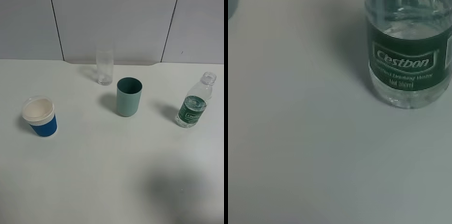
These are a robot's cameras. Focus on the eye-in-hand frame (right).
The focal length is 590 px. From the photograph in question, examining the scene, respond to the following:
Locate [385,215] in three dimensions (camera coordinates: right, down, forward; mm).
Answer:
(29, 66, 374)

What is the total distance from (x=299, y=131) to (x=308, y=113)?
1.6 cm

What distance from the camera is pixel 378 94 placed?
1.417ft

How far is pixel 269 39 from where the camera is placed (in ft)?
1.545

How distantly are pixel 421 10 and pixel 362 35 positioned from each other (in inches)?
5.15

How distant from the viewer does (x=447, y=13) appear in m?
0.348

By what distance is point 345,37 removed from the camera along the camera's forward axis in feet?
1.535

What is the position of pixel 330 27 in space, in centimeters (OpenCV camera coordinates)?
(-0.7, -6.7, 47.5)

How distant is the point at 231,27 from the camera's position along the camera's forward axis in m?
0.480

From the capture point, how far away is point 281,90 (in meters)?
0.440

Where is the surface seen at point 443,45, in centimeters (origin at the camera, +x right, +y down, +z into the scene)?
(6.5, -4.2, 36.8)

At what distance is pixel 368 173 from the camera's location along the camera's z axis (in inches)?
15.49

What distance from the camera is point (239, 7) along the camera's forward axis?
19.43 inches

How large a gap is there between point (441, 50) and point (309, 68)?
11.8cm

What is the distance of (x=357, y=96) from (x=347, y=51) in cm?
4.4

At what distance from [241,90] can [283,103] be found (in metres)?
0.033

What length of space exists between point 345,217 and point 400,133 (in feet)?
0.240

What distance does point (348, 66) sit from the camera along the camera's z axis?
1.477 ft
